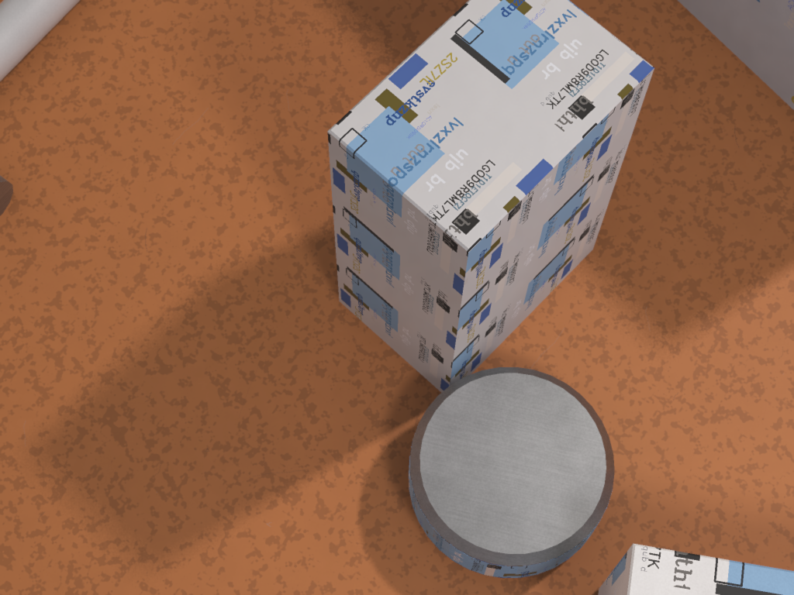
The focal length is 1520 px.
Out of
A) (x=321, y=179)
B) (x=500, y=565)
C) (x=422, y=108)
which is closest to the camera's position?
(x=422, y=108)

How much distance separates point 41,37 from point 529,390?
29.1cm

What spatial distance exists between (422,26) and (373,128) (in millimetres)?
222

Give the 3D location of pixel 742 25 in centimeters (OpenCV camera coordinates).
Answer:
(16.2, -12.8, 71.3)

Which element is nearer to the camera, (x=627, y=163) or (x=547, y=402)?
(x=547, y=402)

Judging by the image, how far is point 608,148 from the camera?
57.3cm

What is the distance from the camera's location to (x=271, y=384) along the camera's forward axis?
67.3 cm

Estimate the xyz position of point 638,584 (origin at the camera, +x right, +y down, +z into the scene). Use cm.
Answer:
(8.7, 10.4, 54.9)

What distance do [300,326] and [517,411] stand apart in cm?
11.2

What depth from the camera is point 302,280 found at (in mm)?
691

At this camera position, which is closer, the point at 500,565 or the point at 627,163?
the point at 500,565

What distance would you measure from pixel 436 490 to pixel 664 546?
4.18 inches

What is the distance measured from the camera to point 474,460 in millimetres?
625

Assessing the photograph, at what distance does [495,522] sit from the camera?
61.6cm

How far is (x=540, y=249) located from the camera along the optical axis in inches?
23.76

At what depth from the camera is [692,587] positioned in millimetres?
548

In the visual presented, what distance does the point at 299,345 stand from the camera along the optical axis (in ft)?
2.229
